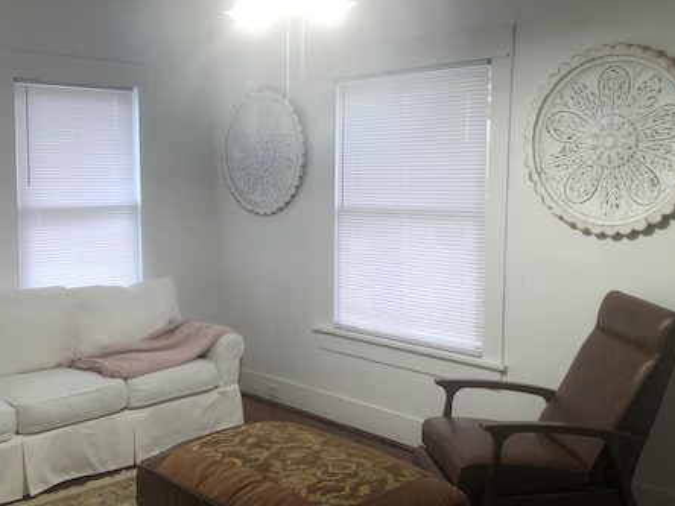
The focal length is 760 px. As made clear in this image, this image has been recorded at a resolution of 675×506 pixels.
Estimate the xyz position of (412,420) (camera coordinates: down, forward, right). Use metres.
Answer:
(0.89, 4.14, 0.40)

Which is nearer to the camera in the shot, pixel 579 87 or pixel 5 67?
pixel 579 87

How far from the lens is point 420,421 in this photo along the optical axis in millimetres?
4099

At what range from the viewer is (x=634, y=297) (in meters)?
3.24

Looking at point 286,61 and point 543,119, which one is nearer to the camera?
point 543,119

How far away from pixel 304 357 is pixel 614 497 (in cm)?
221

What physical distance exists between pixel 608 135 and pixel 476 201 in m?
0.73

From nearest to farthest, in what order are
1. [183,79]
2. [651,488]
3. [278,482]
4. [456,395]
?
[278,482]
[651,488]
[456,395]
[183,79]

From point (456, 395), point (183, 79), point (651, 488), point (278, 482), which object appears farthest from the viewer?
point (183, 79)

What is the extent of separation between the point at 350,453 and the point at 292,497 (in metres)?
0.40

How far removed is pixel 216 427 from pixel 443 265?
1.54 metres

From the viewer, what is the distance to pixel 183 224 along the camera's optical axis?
5037 millimetres

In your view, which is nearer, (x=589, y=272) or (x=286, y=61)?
(x=589, y=272)

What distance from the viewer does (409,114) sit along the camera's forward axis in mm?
4064

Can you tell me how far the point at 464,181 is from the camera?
12.7 feet

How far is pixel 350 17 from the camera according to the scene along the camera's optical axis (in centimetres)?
426

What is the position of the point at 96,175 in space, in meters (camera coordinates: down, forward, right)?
(-0.48, 4.63, -1.50)

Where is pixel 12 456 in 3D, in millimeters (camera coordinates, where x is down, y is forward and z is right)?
(915, 3334, -1455)

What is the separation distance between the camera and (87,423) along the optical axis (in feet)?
11.9

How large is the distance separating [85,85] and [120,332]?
1.51m

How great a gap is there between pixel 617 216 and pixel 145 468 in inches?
86.2

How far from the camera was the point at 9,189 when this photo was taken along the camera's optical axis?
13.7ft

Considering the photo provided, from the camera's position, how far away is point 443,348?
13.2ft
